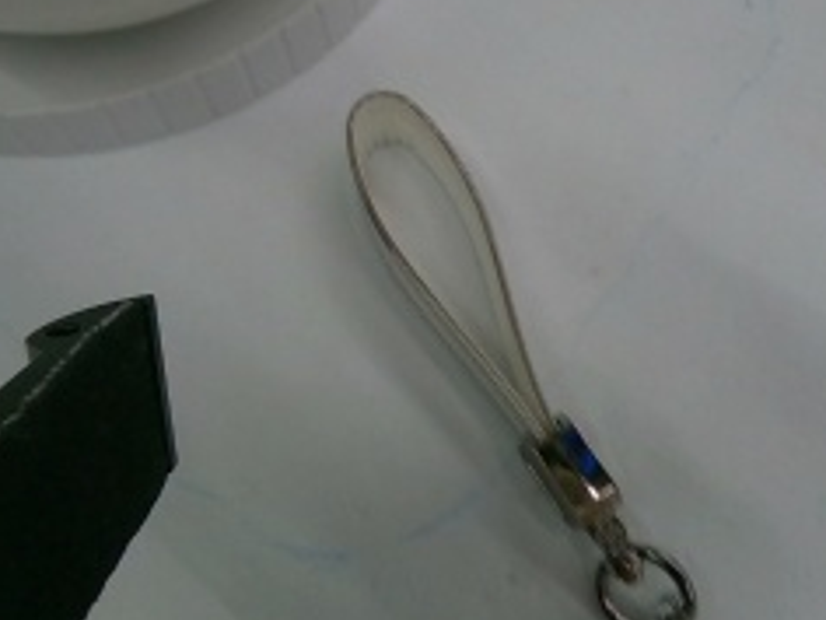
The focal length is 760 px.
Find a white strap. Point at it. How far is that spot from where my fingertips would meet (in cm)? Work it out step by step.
Where the fingertips would meet: at (504, 337), depth ≈ 11.2 cm
White strap: at (390, 124), depth ≈ 16.7 cm
Forward = object depth − fingertip depth = 16.7 − 11.2 = 5.5 cm
Right of the fingertips ≈ -2.1 cm
Down from the fingertips ≈ -4.4 cm
Total distance = √(forward² + right² + down²) = √(5.5² + (-2.1)² + (-4.4)²) = 7.3 cm
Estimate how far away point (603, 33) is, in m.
0.176
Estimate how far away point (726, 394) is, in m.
0.146
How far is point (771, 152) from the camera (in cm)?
16.4
